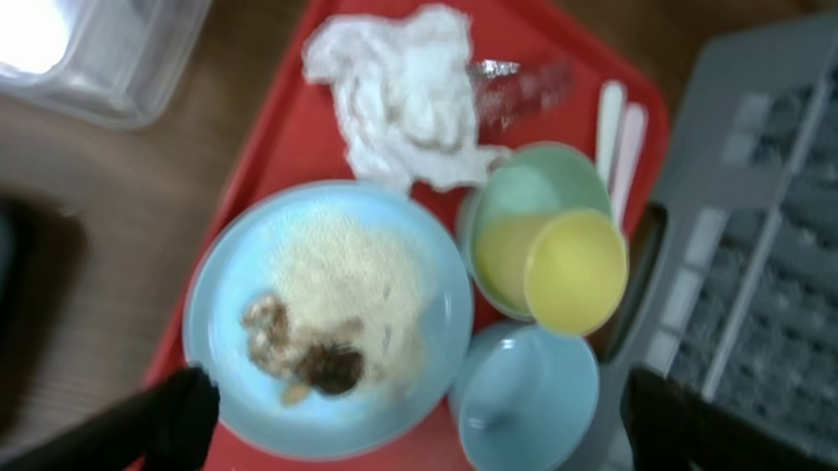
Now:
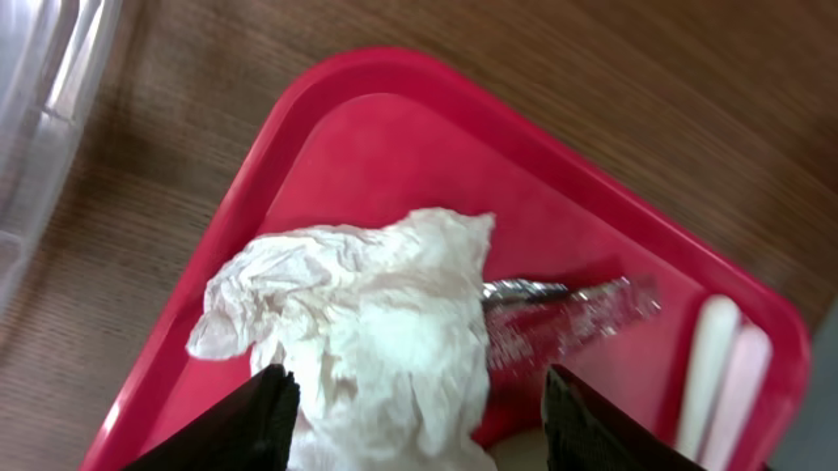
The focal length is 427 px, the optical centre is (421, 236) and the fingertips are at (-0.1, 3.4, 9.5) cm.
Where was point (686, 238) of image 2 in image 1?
[588, 35]
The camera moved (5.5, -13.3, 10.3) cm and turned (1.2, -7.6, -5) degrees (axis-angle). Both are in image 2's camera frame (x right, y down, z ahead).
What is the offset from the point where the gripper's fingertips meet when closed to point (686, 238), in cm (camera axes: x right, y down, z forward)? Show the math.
Same point in image 1: (588, 35)
Lens distortion: small
Corrected for the turn = (588, 35) rotated by (-1.2, 7.6, 5) degrees = (673, 52)
Shift in y = 52 - 238 = -186 px
Pixels from centre = 52 - 236 = -184 px
Depth = (focal length * move down - pixels from centre * move ahead) / shift = (427 * (-13.3) - (-184) * 10.3) / (-186) = (-5679.1 - (-1895.2)) / (-186) = -3783.9 / (-186) = 20.3 cm
Right of the camera: about 12.8 cm
Down from the camera: about 0.1 cm
From the fingertips = (right, down, depth) - fingertips = (12.8, 0.1, 20.3) - (-0.1, 3.4, 9.5) = (12.9, -3.3, 10.8) cm
Is that point where the fingertips would close? no
